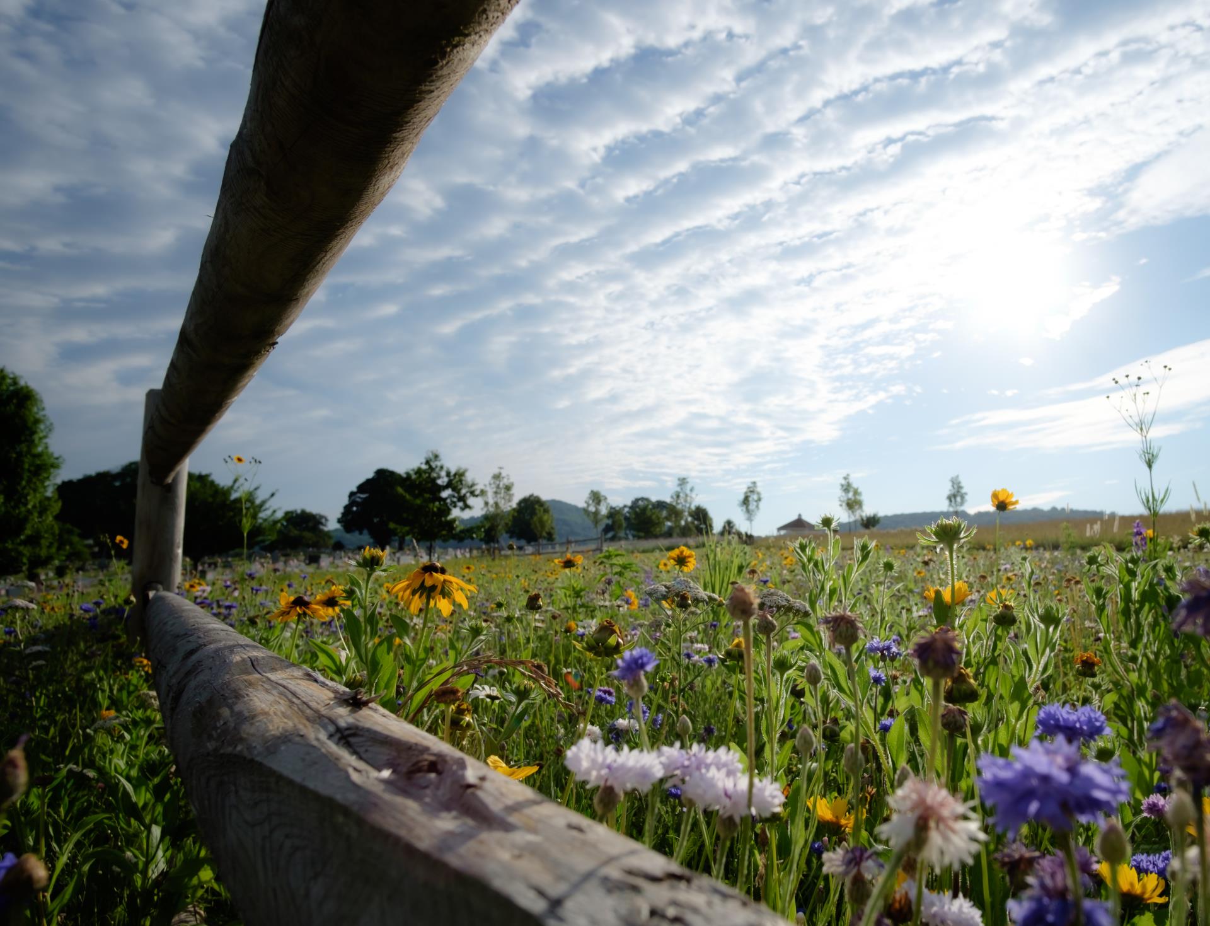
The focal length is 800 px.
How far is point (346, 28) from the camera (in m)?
0.332
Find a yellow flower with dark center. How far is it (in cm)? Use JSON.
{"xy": [432, 590], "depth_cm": 59.6}
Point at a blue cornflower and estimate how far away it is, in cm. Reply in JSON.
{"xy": [1050, 786], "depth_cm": 25.4}
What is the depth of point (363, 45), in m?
0.335
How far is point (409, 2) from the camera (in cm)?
31.8
